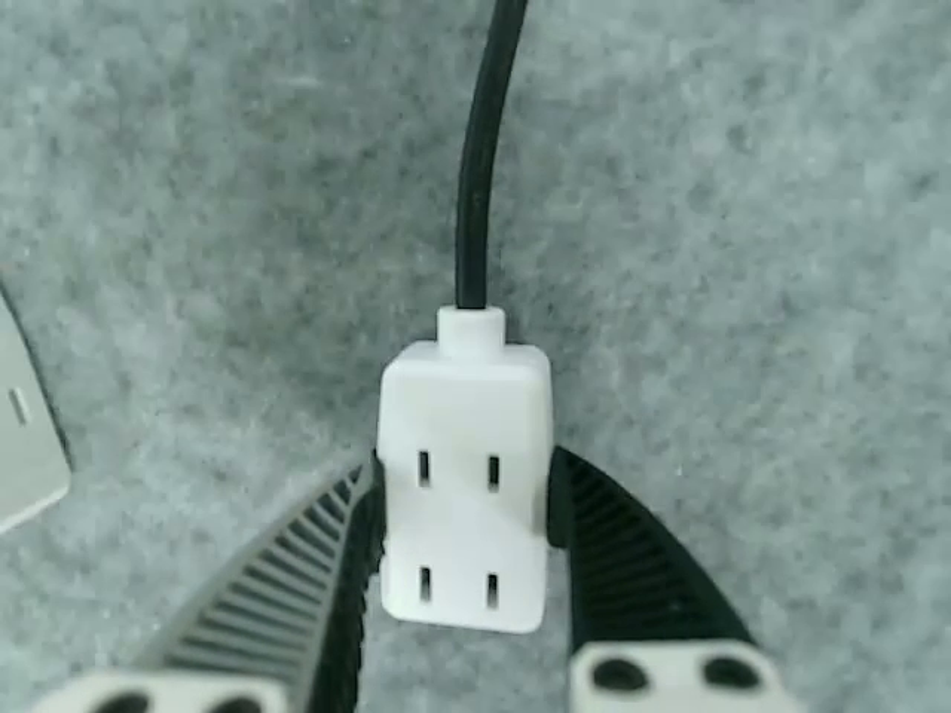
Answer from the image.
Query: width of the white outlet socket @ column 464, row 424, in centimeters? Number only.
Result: 3
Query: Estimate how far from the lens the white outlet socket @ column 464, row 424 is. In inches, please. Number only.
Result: 4
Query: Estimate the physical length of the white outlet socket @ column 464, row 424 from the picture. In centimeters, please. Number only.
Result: 6
